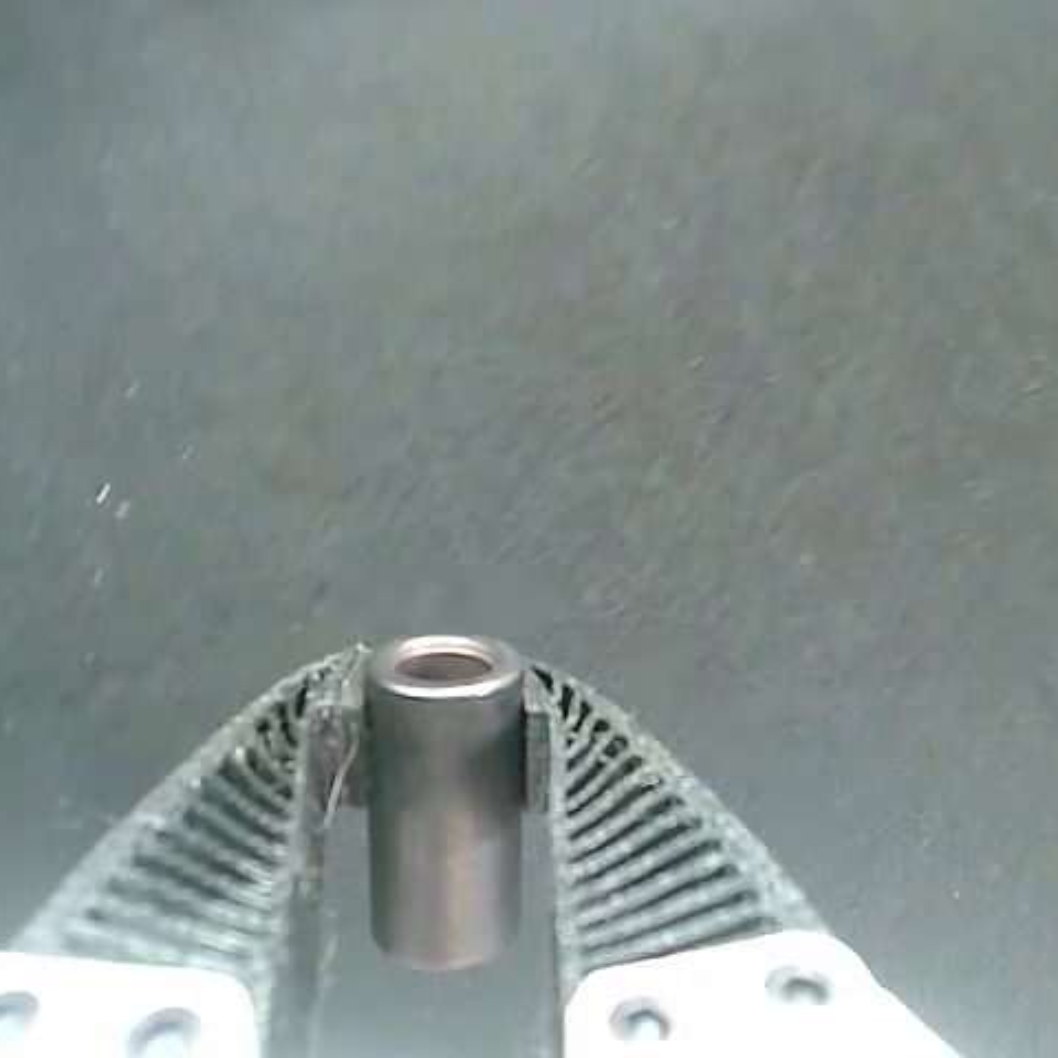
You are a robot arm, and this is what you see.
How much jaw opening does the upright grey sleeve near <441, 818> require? 20 mm
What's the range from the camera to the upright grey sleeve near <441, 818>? 120 mm
